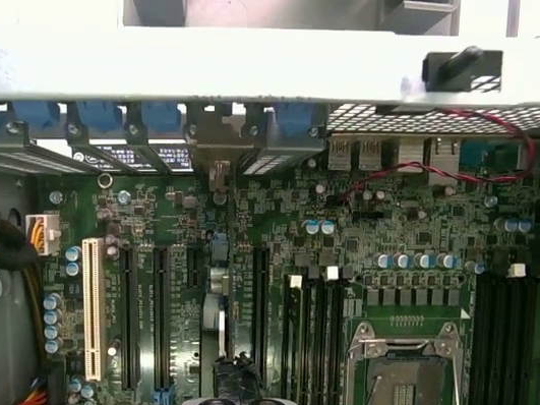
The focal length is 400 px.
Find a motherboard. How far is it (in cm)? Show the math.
Pixel: (344, 290)
Endpoints: (44, 272), (525, 303)
Span in the image = √((525 − 44)² + (303 − 272)²) = 482 px
Actual span ≈ 30.5 cm
Distance = focal length × actual span ÷ span in the image = 400 × 30.5 ÷ 482 = 25.3 cm
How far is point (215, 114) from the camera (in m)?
0.133
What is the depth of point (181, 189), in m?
0.245
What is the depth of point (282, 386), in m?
0.255
